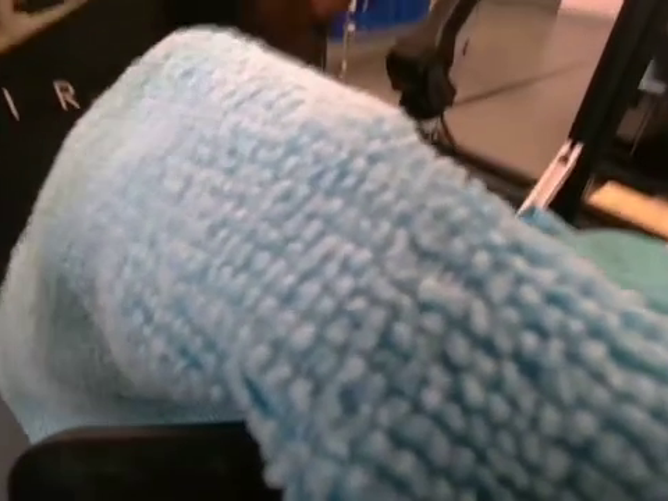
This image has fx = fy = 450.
Depth check: which is nearer the camera, the point at (636, 283) or the point at (11, 56)? Reply in plain English.
Answer:
The point at (636, 283) is in front.
Depth check: which is nearer the camera, the point at (625, 59) or the point at (590, 177)? Reply in plain English.
Answer:
The point at (625, 59) is in front.
Tell me how far it is between the point at (110, 36) and the point at (11, 56). Reply in plain English.
Answer:
Close to 9.3 cm.
What's the camera depth reading for the point at (110, 36)? Reply in plain English.
Answer:
Maybe 47.1 cm.
